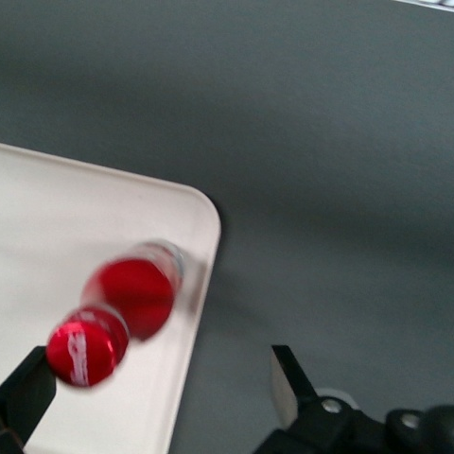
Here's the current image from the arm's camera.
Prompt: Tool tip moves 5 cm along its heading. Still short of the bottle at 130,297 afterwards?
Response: no

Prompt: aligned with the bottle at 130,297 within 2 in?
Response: yes

